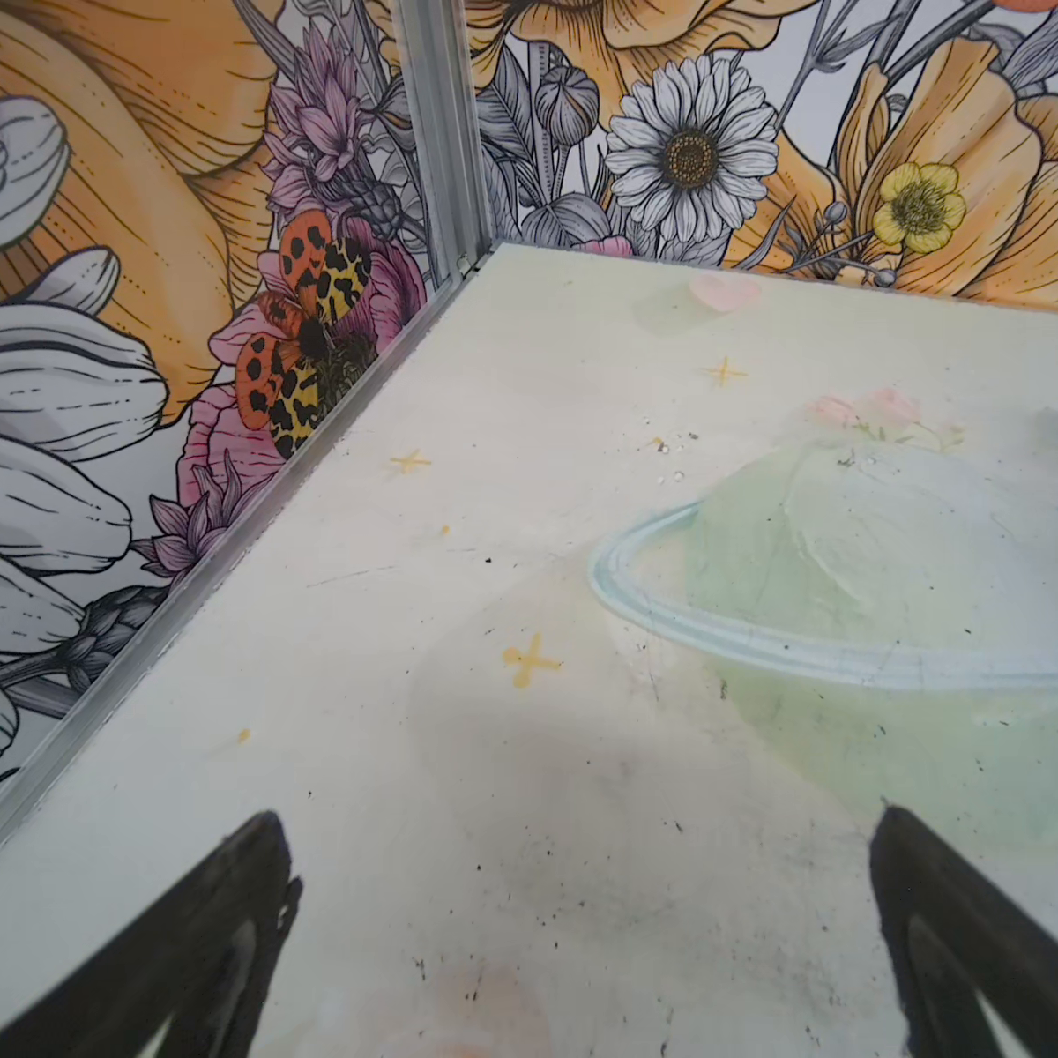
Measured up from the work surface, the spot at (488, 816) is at 0 millimetres.
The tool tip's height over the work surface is 116 millimetres.
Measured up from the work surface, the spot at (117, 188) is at 126 millimetres.
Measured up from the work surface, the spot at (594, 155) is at 54 millimetres.
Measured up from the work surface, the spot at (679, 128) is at 76 millimetres.
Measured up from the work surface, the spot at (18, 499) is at 48 millimetres.
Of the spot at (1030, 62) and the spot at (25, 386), the spot at (1030, 62) is higher.
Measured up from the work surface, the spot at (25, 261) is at 118 millimetres.
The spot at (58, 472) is 46 millimetres above the work surface.
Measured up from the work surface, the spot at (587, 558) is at 0 millimetres.
